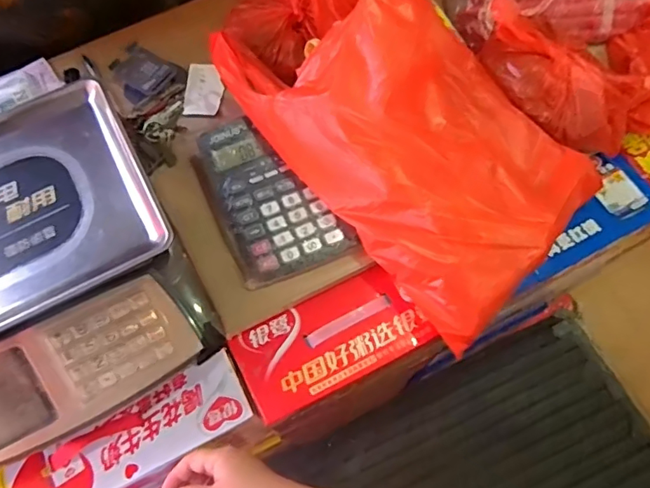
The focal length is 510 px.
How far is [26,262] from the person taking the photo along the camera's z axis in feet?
1.60

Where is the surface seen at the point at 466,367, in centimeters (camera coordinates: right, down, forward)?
(36.2, 32.2, 135.7)

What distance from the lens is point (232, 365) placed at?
0.58 meters

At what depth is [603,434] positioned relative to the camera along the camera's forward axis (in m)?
1.30

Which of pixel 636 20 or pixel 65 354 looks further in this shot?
pixel 636 20

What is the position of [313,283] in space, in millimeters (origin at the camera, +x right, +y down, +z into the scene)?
(-15, 46, 602)

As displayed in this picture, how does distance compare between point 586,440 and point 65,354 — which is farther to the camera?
point 586,440

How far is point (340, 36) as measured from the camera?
0.56 meters

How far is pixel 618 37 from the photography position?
28.53 inches

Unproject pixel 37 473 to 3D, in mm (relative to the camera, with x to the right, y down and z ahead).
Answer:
(-316, 251, 531)

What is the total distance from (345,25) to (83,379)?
46.1cm

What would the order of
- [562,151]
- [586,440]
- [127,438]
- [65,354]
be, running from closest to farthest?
[65,354]
[127,438]
[562,151]
[586,440]

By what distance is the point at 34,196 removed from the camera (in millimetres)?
515

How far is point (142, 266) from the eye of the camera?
0.50 meters

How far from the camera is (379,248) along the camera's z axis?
567 millimetres

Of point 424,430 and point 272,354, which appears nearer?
point 272,354

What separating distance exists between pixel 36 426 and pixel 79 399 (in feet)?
0.16

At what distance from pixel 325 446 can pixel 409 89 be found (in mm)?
1002

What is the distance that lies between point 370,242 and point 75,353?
1.082 feet

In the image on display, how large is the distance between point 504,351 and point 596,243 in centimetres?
78.7

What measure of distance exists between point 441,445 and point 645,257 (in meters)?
0.93

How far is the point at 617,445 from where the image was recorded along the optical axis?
129.0 centimetres

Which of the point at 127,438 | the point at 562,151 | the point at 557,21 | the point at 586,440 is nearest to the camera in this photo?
the point at 127,438
